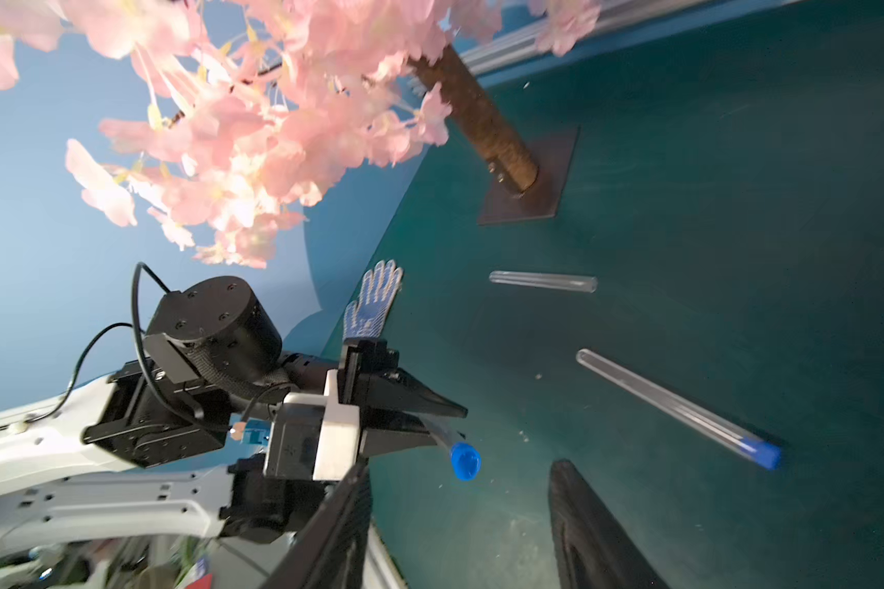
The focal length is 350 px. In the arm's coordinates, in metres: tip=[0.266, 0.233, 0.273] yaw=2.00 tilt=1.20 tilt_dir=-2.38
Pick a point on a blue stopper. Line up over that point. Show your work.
Blue stopper: pixel (465, 459)
Where the gripper would land: (677, 529)
Gap right in the picture ≈ -0.066 m
Gap up in the picture ≈ 0.027 m
Picture right, in the arm's axes = (cos(yaw), sin(yaw)) = (cos(2.00), sin(2.00)) = (-0.416, 0.909)
Picture up, in the arm's axes = (-sin(yaw), cos(yaw)) = (-0.909, -0.416)
Move = gap right × picture right + gap up × picture up = -0.066 × (-0.416, 0.909) + 0.027 × (-0.909, -0.416) = (0.003, -0.071) m
Goal = tip + move = (0.266, 0.233) + (0.003, -0.071) = (0.269, 0.162) m
Distance to move = √(0.003² + (-0.071)²) = 0.071 m
Already lined up (within 0.02 m)? 0.071 ≥ 0.02, so no
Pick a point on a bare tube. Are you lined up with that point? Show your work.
Bare tube: pixel (543, 282)
Where the gripper would land: (677, 529)
Gap right in the picture ≈ -0.069 m
Gap up in the picture ≈ 0.242 m
Picture right, in the arm's axes = (cos(yaw), sin(yaw)) = (cos(2.00), sin(2.00)) = (-0.416, 0.909)
Picture up, in the arm's axes = (-sin(yaw), cos(yaw)) = (-0.909, -0.416)
Move = gap right × picture right + gap up × picture up = -0.069 × (-0.416, 0.909) + 0.242 × (-0.909, -0.416) = (-0.191, -0.163) m
Goal = tip + move = (0.266, 0.233) + (-0.191, -0.163) = (0.075, 0.070) m
Distance to move = √((-0.191)² + (-0.163)²) = 0.251 m
Lined up (within 0.02 m)? 0.251 ≥ 0.02, so no
